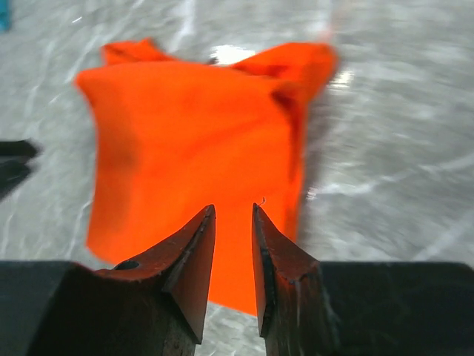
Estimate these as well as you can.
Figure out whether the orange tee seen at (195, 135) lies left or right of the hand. left
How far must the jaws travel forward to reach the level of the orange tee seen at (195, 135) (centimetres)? 8.6
